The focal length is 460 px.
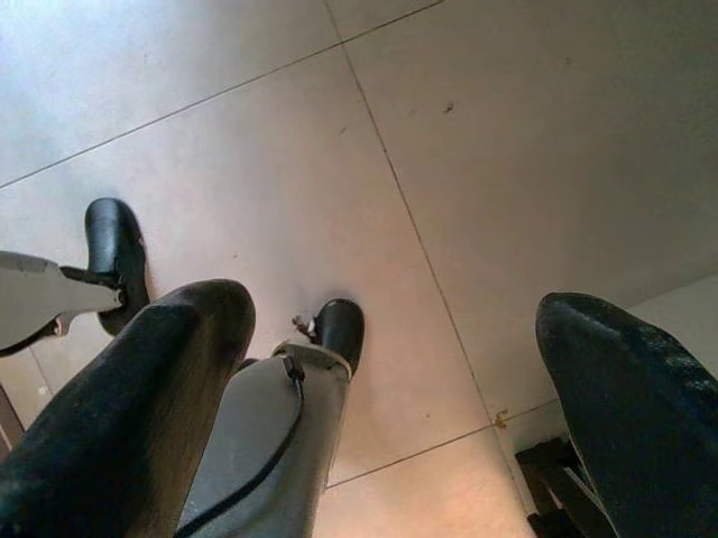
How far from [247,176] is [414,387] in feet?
1.216

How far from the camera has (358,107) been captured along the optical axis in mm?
585

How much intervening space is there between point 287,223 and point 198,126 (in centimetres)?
17.1

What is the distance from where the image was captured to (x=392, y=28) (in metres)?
0.571

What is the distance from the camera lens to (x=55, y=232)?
2.019 feet

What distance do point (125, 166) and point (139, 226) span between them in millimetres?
81

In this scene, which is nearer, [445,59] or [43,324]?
[43,324]

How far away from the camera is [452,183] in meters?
0.603

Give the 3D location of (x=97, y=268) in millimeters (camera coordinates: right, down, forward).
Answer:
(-345, 6, 596)

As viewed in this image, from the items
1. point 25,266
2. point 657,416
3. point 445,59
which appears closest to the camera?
point 657,416

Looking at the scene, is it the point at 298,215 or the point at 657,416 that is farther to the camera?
the point at 298,215

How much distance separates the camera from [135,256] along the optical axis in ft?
1.998

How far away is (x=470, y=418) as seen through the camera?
2.143ft

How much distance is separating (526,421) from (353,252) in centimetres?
35.3

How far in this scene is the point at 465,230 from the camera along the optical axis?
61.3 cm

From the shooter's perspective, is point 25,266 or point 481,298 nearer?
point 25,266

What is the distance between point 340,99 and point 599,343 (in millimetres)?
558

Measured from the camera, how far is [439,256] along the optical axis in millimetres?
618

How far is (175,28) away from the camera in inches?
22.64

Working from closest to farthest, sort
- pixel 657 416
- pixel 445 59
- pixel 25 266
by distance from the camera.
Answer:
pixel 657 416 < pixel 25 266 < pixel 445 59

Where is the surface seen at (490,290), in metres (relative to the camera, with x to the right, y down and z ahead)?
(0.181, 0.037, 0.626)

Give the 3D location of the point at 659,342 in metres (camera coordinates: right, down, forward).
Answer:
(0.047, 0.012, 0.071)
